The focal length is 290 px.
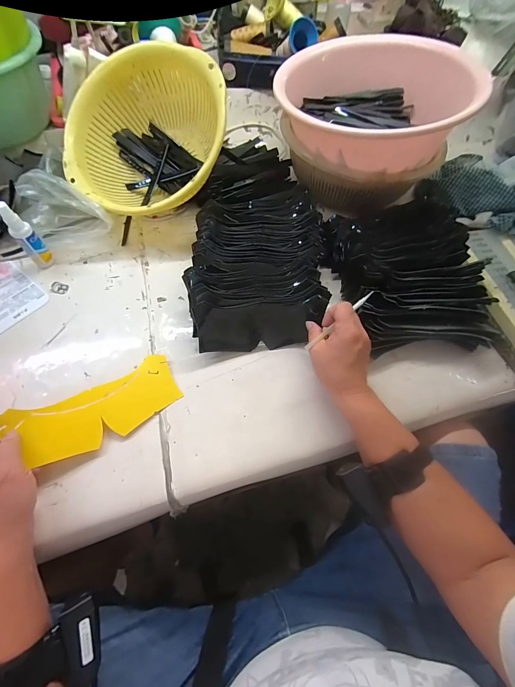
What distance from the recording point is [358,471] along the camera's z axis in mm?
348

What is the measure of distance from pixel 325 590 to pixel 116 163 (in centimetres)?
83.9

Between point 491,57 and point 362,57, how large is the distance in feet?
1.74

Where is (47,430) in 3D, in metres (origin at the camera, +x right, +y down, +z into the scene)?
(-0.264, 0.109, 0.367)

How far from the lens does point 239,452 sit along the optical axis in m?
0.39

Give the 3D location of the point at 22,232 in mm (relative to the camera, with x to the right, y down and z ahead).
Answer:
(-372, -175, 464)

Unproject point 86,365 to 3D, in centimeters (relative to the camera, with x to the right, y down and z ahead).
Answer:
(-25.9, 3.3, 44.2)

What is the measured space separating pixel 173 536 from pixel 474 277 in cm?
108.3

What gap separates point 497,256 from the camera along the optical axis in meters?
0.52

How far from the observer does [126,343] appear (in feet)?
1.51

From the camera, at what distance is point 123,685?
0.33 metres

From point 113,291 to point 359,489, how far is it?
0.48 metres

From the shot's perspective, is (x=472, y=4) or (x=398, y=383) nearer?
(x=398, y=383)

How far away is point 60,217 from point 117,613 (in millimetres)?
619

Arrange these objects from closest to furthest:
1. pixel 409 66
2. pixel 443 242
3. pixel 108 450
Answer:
1. pixel 108 450
2. pixel 443 242
3. pixel 409 66

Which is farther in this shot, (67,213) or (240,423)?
(67,213)

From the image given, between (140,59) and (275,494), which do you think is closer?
(140,59)

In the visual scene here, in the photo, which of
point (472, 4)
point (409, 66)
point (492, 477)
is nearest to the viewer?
point (492, 477)

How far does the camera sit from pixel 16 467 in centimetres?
31.2

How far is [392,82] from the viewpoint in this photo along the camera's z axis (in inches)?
22.68

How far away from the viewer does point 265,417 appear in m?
0.41

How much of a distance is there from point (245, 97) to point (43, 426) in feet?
2.48

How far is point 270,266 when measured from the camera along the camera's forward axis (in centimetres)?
46.2
